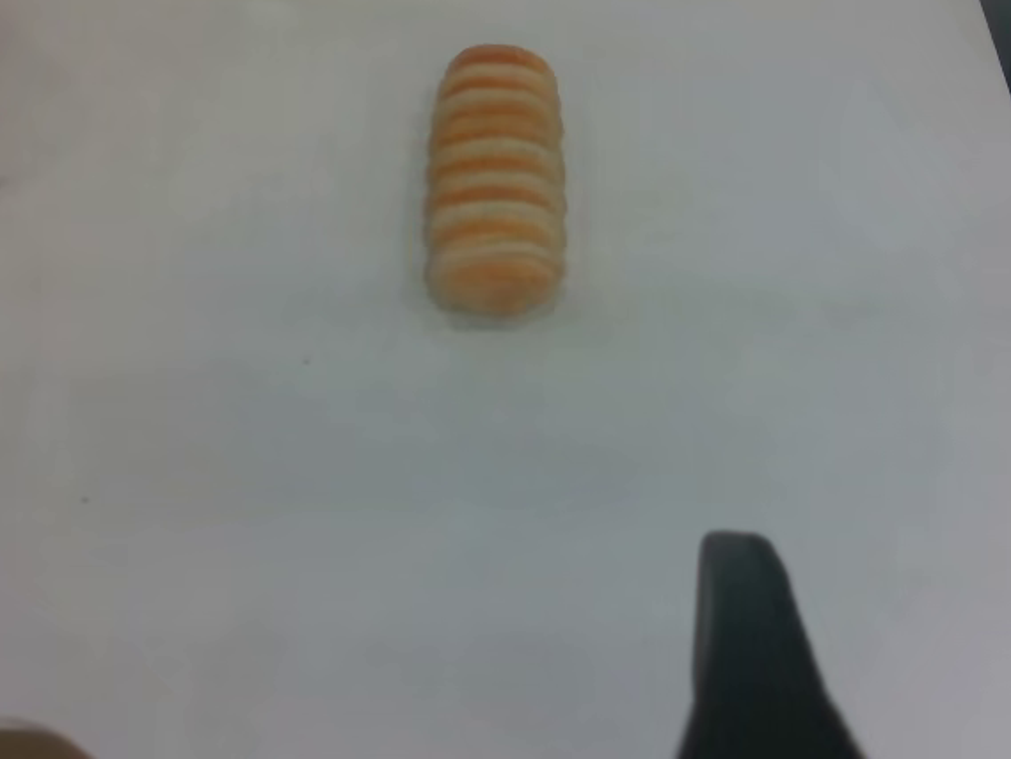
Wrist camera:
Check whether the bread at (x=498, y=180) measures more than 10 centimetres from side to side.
no
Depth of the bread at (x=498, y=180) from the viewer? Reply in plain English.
The camera is separated from the bread at (x=498, y=180) by 47 centimetres.
